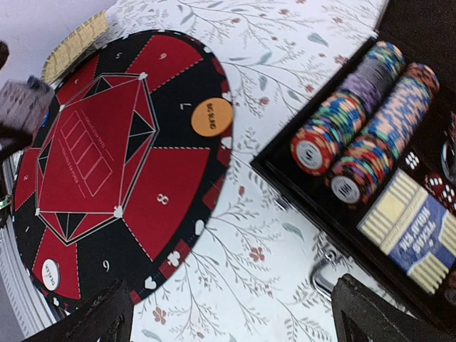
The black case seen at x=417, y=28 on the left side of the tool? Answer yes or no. no
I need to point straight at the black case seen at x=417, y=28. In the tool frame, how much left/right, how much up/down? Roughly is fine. Shift 19 cm to the right and 15 cm up.
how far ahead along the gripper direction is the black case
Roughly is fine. It's 15 cm.
